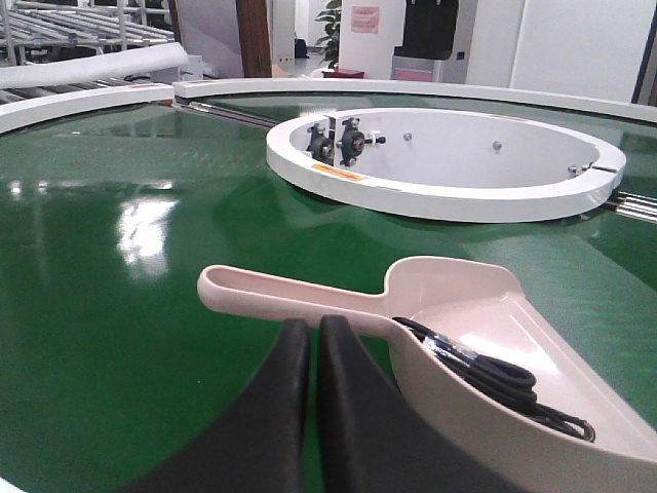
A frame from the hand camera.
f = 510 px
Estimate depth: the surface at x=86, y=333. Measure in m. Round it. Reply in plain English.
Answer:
The surface at x=86, y=333 is at a depth of 0.40 meters.
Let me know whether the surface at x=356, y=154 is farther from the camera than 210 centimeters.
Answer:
no
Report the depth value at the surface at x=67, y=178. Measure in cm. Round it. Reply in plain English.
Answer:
The range from the camera to the surface at x=67, y=178 is 74 centimeters.
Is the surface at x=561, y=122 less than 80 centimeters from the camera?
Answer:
no
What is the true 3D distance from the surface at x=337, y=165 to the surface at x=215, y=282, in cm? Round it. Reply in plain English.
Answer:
The actual distance between the surface at x=337, y=165 and the surface at x=215, y=282 is close to 83 centimeters.
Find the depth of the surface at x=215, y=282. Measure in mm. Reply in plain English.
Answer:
The surface at x=215, y=282 appears at a camera distance of 302 millimeters.
